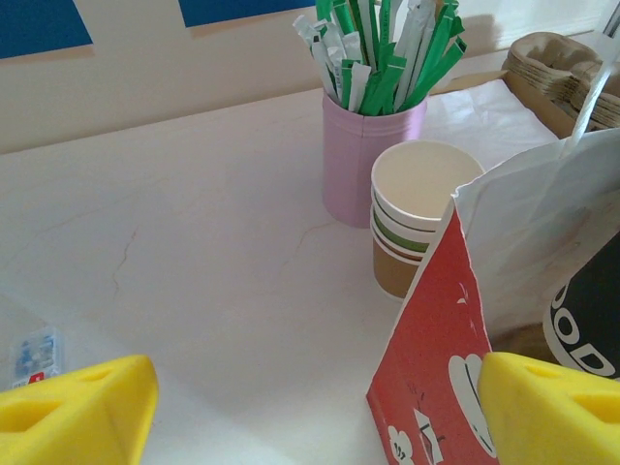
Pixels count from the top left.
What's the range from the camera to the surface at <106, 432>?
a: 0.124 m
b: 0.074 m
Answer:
b
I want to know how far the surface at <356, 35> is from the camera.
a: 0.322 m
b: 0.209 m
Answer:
a
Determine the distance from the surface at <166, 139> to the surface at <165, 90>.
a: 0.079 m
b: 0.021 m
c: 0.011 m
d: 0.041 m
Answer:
a
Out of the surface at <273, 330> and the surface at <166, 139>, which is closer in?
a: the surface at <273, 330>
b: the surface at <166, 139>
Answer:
a
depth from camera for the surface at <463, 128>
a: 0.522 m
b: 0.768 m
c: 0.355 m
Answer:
a
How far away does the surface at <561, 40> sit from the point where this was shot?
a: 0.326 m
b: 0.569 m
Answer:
b
